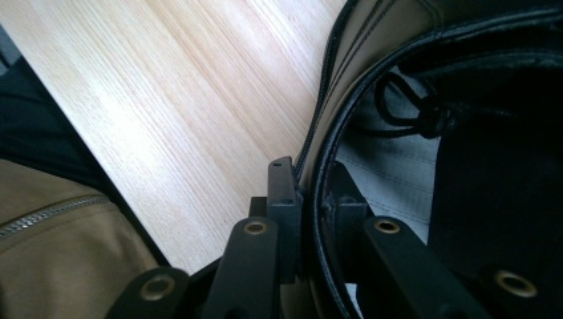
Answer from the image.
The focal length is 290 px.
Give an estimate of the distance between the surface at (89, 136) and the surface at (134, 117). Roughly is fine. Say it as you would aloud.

three centimetres

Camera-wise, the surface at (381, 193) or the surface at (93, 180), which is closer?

the surface at (381, 193)

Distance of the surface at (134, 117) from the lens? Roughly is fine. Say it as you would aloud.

eighteen centimetres

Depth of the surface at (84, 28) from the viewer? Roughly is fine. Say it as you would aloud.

nineteen centimetres

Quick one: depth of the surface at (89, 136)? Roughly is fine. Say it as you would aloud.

eighteen centimetres

